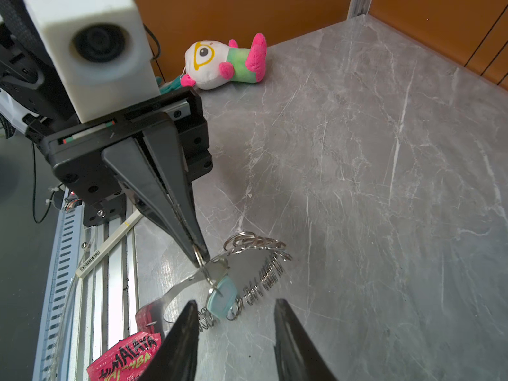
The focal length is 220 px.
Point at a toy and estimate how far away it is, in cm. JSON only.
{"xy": [218, 63], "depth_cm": 46.5}
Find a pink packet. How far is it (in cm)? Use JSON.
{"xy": [120, 366], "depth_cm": 25.2}
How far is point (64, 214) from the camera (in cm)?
38.7
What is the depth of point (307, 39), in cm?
59.0
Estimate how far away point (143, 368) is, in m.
0.24
